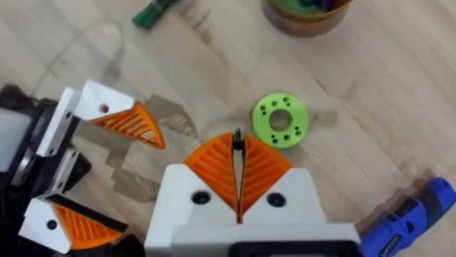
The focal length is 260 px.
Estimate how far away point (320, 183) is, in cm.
43.7
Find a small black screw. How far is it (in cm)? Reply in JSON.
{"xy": [276, 199], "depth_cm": 14.2}
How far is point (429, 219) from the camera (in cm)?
40.2
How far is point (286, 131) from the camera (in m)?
0.41
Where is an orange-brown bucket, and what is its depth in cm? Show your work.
Pixel: (301, 24)
Edge pixels: (268, 18), (342, 18)
Span in pixels = 342 - 268 = 74 px
Physical span ~ 11.7 cm
Depth = focal length * physical span / span in pixels = 260 * 11.7 / 74 = 41.1 cm
